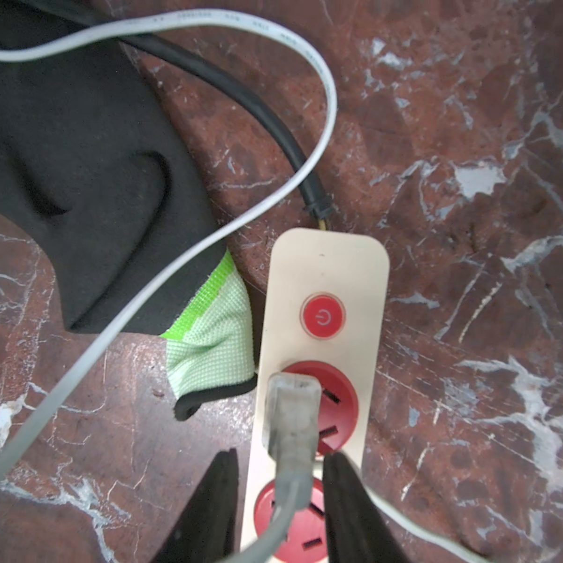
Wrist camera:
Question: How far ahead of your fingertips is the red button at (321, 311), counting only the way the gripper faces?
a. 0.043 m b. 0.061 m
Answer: a.

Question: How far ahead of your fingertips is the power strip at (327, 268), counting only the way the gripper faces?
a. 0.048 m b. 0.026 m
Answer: a.

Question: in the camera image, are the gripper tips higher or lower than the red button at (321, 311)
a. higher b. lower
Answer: b.

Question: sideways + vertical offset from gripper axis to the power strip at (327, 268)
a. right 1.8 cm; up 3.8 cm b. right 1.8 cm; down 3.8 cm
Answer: a.

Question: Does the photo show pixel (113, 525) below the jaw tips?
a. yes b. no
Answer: a.

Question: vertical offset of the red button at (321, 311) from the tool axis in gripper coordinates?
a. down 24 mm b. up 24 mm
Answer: b.

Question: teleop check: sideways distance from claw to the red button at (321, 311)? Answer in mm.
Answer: Right 16 mm.

